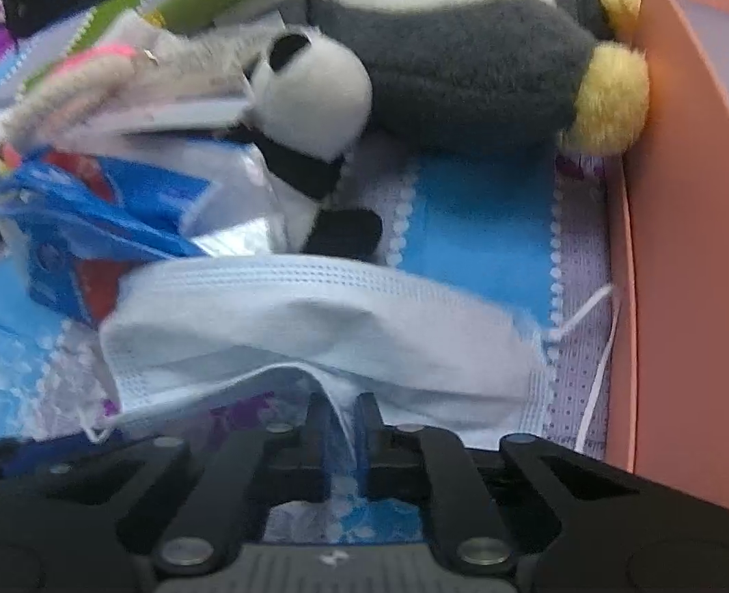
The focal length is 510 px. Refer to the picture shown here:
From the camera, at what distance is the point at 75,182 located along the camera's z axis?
0.177 m

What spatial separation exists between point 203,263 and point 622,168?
19.5 cm

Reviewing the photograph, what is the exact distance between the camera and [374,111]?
0.742 ft

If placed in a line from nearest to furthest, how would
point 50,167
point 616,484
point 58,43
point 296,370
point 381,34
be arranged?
point 616,484 → point 296,370 → point 50,167 → point 381,34 → point 58,43

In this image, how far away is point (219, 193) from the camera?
0.181 meters

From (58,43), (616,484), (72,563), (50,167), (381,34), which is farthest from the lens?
(58,43)

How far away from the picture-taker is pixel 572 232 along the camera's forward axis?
0.782 ft

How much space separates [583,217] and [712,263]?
0.127 meters

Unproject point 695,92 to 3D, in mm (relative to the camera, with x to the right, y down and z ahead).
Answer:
(115, -69, 137)

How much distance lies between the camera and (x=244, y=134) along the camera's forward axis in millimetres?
194

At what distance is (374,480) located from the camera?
9.5 cm

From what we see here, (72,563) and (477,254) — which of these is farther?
(477,254)

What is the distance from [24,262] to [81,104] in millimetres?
90

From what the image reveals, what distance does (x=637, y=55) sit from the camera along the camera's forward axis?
18.0 centimetres

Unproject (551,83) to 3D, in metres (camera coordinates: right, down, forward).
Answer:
(0.077, -0.085, 0.183)

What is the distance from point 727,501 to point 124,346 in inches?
7.35

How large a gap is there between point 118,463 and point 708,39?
0.304 m

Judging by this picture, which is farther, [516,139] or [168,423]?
[516,139]

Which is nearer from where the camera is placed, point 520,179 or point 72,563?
point 72,563

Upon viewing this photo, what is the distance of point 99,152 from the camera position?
0.622ft

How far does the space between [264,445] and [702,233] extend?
13.5cm

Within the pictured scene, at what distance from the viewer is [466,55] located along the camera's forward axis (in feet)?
0.623

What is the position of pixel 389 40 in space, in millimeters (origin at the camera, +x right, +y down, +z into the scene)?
(12, -113, 205)
